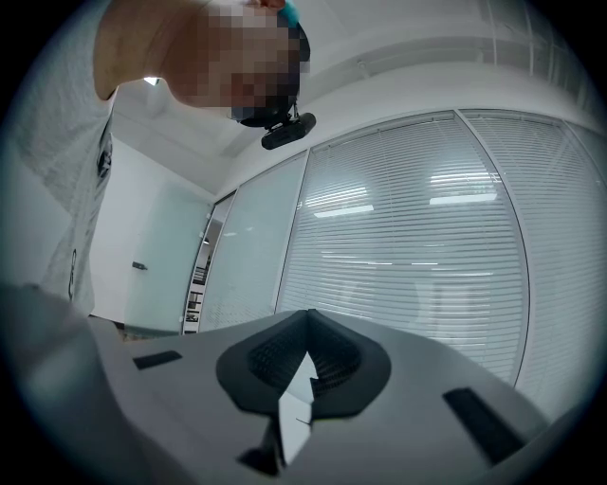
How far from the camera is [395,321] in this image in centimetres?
41.0

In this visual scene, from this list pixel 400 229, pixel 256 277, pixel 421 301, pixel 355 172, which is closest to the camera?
pixel 421 301

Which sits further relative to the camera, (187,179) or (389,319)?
(187,179)

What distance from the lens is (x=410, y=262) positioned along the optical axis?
0.45 m

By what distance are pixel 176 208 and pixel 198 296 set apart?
1.35 m

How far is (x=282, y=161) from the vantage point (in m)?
1.21

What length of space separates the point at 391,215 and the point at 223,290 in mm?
1268

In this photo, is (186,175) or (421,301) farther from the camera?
(186,175)

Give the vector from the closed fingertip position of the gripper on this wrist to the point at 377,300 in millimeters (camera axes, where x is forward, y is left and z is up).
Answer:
(367, -274, -167)

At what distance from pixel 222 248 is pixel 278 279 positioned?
0.86 m

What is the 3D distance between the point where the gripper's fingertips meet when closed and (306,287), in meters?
0.58

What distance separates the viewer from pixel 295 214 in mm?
872

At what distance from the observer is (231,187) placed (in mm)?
1782

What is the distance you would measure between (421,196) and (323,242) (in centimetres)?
48.7

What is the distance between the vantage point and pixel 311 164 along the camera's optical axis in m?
0.98

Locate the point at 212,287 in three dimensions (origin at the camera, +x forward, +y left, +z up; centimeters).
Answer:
(117.9, 86.0, -43.7)

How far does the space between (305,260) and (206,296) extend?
1193 millimetres

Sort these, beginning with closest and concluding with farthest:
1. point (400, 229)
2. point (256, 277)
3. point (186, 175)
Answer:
point (400, 229) < point (256, 277) < point (186, 175)

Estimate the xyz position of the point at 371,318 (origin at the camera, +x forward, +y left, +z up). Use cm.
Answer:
(46.1, -24.5, -28.5)

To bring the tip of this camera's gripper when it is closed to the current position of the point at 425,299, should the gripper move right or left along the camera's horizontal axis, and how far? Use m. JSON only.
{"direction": "right", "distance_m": 0.413}

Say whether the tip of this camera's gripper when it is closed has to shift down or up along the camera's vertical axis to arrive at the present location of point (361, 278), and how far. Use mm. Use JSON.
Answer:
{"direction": "down", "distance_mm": 97}

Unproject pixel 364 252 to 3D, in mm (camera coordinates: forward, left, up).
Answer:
(565, -248, -47)

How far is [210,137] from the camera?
1967 millimetres

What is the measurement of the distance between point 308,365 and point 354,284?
1.360ft

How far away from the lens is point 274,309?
71.9 centimetres

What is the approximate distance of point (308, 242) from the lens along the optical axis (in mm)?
751
